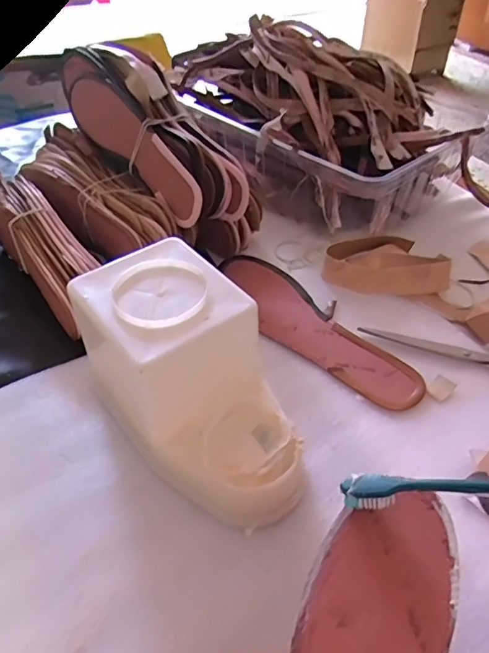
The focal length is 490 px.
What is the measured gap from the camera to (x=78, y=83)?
0.558m

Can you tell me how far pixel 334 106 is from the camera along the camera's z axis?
0.598 meters

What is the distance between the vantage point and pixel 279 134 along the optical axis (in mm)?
516

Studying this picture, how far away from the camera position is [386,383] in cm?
41.9

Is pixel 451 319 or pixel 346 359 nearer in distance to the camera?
pixel 346 359

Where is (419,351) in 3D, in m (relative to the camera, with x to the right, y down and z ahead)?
(0.159, 0.023, 0.446)

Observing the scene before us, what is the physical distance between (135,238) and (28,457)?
0.223 metres

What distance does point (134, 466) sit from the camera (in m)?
0.367

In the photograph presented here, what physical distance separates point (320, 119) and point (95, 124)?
0.263 m

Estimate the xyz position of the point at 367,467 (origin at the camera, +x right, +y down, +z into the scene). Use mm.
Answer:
(94, 107, 375)

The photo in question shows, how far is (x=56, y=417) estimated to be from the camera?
0.407 metres

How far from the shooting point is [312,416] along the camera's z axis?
0.412 meters

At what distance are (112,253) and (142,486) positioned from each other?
0.878 feet

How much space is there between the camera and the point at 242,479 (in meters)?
0.323

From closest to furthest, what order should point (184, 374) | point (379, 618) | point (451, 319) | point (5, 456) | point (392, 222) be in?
point (379, 618) < point (184, 374) < point (5, 456) < point (451, 319) < point (392, 222)

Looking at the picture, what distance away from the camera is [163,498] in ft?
1.147

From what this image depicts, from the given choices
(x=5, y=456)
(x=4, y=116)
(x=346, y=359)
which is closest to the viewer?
(x=5, y=456)

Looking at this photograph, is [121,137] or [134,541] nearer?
[134,541]

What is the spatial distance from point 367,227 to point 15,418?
1.378 feet

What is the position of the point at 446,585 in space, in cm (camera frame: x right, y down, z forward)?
(11.0, 14.1, 26.7)

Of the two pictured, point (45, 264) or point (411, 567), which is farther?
point (45, 264)

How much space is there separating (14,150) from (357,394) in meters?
0.669

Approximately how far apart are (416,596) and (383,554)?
25mm
